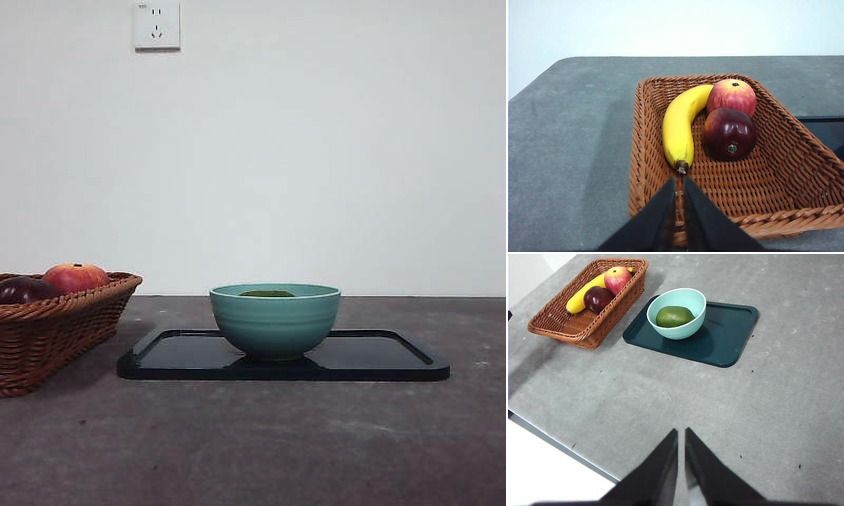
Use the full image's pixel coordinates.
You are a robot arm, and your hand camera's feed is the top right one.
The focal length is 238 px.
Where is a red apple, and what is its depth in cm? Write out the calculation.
Pixel: (731, 96)
Edge pixels: (709, 95), (756, 99)
Size in pixels = sqrt((756 - 709)**2 + (99 - 95)**2) = 47 px
True size ~ 6.3 cm
Distance from the camera = focal length * true size / size in pixels = 238 * 6.3 / 47 = 31.9 cm
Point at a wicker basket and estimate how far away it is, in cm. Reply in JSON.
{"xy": [649, 157], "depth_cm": 24.7}
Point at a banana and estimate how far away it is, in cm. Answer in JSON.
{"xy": [678, 126], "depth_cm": 29.1}
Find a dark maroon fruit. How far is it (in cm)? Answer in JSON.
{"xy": [730, 132], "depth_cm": 27.2}
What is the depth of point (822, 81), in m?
0.562
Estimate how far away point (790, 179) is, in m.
0.259
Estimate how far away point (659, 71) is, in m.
0.602
